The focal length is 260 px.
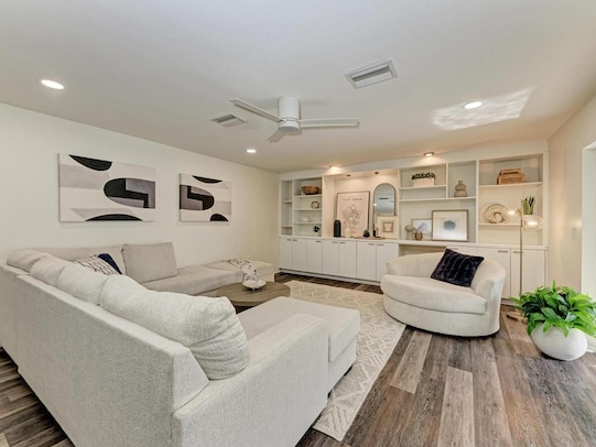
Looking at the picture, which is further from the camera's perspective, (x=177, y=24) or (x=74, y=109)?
(x=74, y=109)

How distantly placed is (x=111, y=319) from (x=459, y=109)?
3.20m

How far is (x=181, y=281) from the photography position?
334 cm

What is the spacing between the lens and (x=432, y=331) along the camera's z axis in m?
2.89

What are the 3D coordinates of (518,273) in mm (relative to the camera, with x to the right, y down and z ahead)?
(3096, 702, 3659)

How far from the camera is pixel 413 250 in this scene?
488 centimetres

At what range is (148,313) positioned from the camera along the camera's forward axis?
3.61 feet

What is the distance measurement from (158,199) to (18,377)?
2.33 metres

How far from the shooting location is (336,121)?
228cm

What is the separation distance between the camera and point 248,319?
210cm

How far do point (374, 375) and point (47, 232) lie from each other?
357cm

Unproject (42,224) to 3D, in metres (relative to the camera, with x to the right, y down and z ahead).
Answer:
(-2.71, 0.00, 2.86)

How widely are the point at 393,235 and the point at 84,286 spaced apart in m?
4.70

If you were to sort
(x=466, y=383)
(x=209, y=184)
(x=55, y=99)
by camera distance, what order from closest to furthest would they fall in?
(x=466, y=383)
(x=55, y=99)
(x=209, y=184)

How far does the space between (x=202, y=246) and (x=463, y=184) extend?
449cm

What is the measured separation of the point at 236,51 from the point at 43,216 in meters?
2.78

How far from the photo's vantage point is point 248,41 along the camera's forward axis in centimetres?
161

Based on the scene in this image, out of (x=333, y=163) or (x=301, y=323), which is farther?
(x=333, y=163)

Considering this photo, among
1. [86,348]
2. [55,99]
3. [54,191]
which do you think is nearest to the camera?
[86,348]

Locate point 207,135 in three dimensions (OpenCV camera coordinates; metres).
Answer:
(-1.17, -1.14, 3.46)

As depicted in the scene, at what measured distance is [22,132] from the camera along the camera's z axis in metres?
2.72

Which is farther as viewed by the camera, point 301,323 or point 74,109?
point 74,109

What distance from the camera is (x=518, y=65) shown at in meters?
1.81
